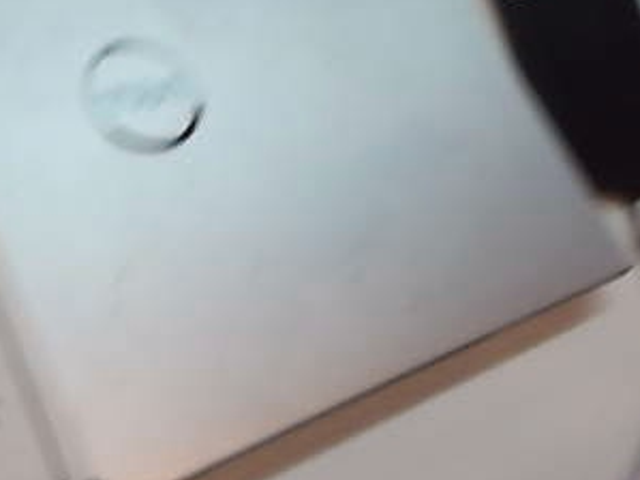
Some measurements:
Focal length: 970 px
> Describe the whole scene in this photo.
A smooth, silvery flat panel with a round emblem near one corner fills most of the view, and it looks like the lid of a laptop. It sits on a pale surface, with a brownish shadow along its lower edge. A dark object pokes in at the upper right, and the whole picture is blurry.
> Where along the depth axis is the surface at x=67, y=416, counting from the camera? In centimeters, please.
25.4
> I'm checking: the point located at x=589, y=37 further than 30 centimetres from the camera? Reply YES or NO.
YES
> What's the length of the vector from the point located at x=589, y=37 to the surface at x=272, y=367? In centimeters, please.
23.8
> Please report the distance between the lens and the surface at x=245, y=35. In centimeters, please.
33.7
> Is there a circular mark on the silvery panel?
Yes, there is a circular mark on it.
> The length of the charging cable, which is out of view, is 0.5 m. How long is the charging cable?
It is 0.5 m long.
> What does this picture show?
It shows a blurry close-up of a flat silvery panel, probably a laptop lid, with a round logo on it and a dark object at the upper right.
